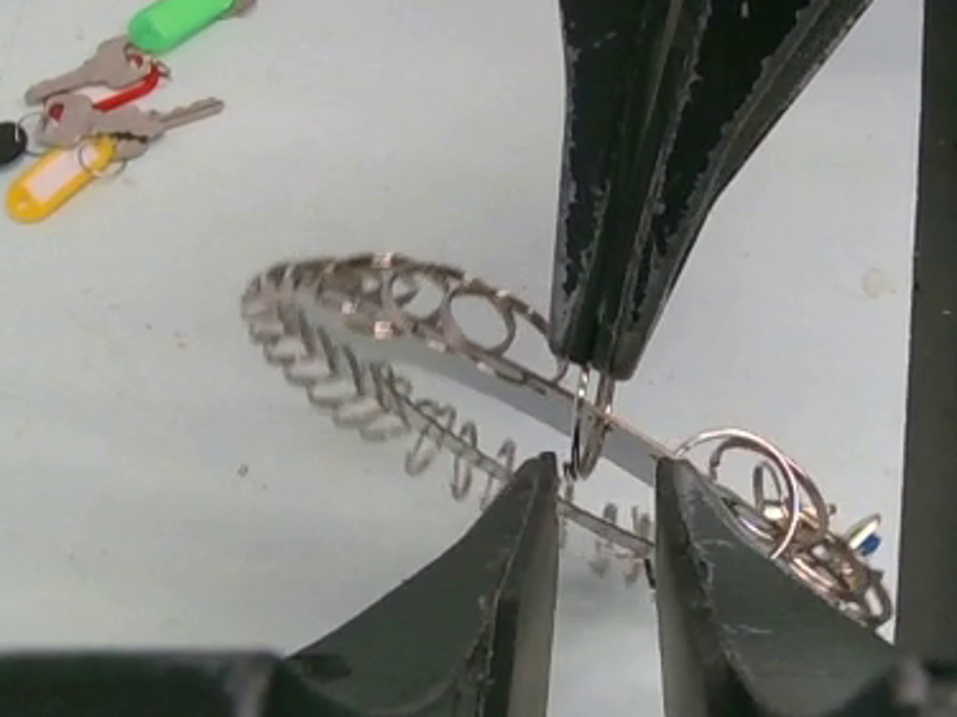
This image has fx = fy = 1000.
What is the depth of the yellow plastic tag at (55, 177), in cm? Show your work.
Actual size ≈ 4.9 cm
Endpoints: (10, 214), (106, 138)
Size in pixels = √((106 - 10)² + (214 - 138)²) = 122 px
Depth = focal length × actual size / size in pixels = 1000 × 4.9 / 122 = 40.2 cm
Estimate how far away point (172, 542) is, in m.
0.363
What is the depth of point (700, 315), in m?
0.397
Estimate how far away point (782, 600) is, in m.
0.092
